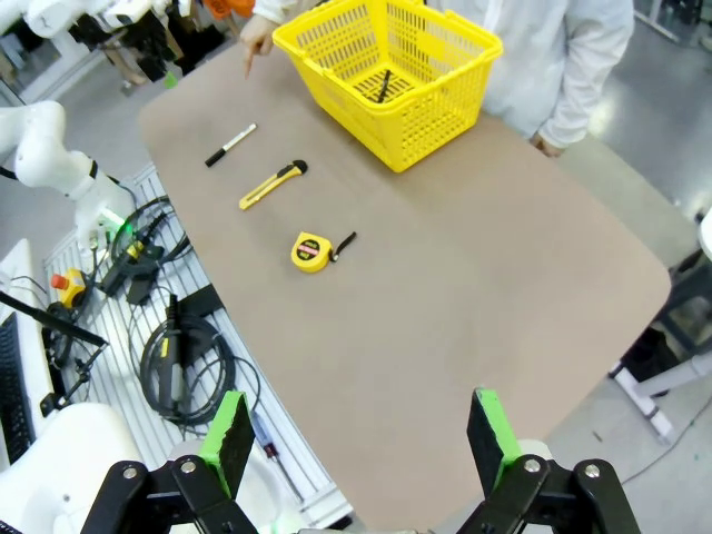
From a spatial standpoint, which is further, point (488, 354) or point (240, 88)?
point (240, 88)

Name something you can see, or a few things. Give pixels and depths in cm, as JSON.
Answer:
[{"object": "yellow-black utility knife", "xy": [274, 184], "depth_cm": 71.5}, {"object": "yellow basket", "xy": [446, 82], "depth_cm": 51.0}, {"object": "yellow tape measure", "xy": [312, 250], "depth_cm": 62.4}, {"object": "dark slim pen", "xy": [385, 82], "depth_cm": 77.6}]

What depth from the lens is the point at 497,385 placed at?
19.91 inches

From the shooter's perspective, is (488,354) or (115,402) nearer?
(488,354)

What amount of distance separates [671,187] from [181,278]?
6.906ft

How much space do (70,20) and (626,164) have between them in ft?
7.057

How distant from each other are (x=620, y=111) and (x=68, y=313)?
2566 millimetres

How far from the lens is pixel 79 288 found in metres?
0.859

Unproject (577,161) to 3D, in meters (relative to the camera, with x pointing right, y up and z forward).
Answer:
(1.056, 0.541, 1.672)

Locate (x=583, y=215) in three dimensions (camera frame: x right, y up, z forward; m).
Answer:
(0.370, 0.098, 0.581)

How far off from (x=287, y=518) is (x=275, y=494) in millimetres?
49

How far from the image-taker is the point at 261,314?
0.617 metres

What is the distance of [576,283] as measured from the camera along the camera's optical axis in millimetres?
540

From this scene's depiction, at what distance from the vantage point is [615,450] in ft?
3.762

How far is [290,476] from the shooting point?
639 mm

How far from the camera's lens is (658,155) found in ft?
5.264

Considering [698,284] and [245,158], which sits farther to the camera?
[698,284]

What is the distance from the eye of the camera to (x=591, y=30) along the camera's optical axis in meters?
0.530
